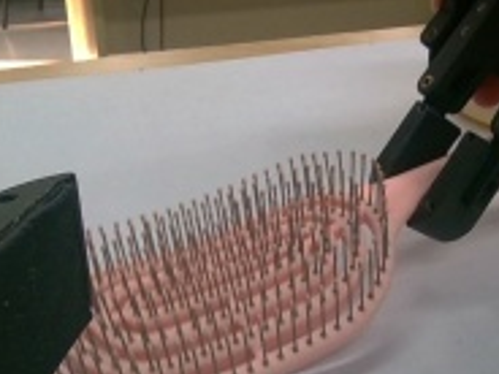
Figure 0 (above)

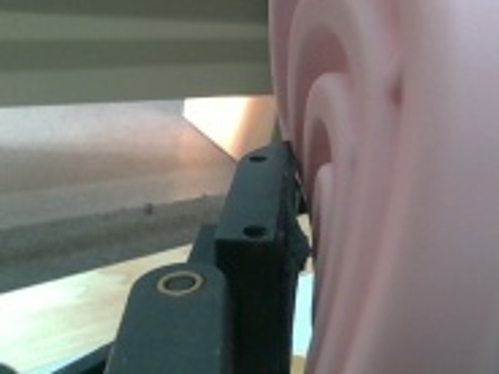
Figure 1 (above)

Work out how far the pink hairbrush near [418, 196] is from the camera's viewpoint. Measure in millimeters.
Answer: 44
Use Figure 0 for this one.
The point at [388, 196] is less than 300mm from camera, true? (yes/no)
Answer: Yes
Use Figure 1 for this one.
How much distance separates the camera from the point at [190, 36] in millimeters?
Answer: 1687
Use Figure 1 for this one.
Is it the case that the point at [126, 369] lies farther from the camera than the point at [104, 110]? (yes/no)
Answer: No
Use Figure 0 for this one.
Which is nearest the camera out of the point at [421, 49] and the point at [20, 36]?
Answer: point at [421, 49]
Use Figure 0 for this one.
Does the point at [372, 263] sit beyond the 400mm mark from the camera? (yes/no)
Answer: No
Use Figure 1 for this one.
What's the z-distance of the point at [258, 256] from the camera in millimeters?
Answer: 85
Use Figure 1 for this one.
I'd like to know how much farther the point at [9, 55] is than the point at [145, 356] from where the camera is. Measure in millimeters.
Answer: 1388
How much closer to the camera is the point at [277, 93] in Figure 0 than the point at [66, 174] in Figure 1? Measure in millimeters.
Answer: 1507
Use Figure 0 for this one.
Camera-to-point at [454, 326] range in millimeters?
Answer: 205
